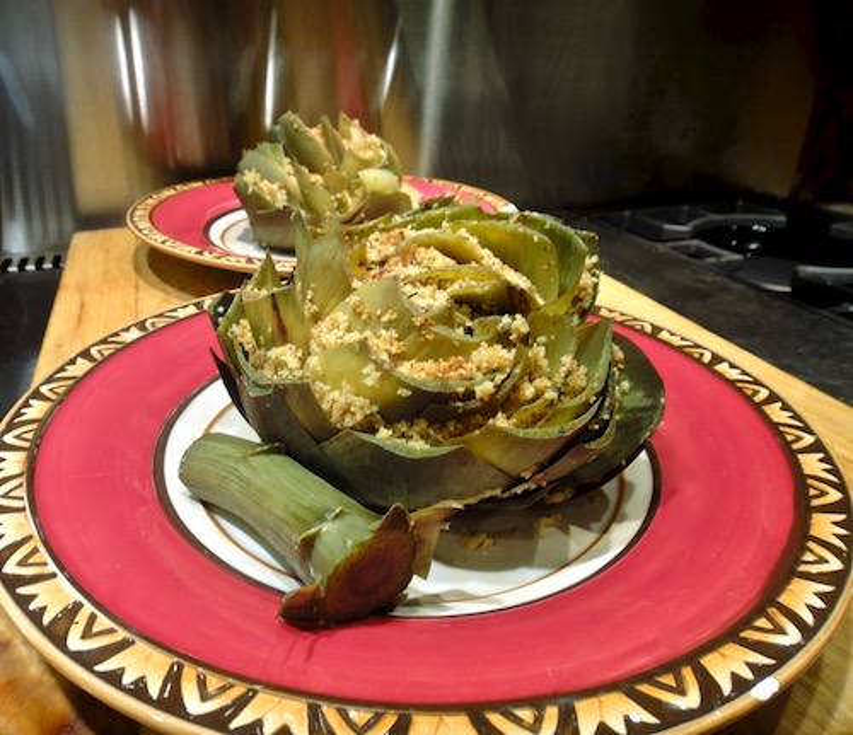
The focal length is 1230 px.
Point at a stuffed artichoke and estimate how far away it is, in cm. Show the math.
Position in the image: (437, 360)
Opposite edges: (219, 333), (659, 384)
Apparent span = √((659 - 219)² + (384 - 333)²) = 443 px
True span ≈ 14.1 cm
Depth = focal length · true span / apparent span = 1230 · 14.1 / 443 = 39.1 cm
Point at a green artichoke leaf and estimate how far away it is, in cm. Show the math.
Position in the image: (411, 471)
Opposite edges: (326, 454), (512, 483)
Apparent span = √((512 - 326)² + (483 - 454)²) = 188 px
True span ≈ 5.7 cm
Depth = focal length · true span / apparent span = 1230 · 5.7 / 188 = 37.3 cm
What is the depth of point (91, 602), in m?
0.34
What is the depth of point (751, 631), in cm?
34.7
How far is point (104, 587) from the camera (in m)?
0.35
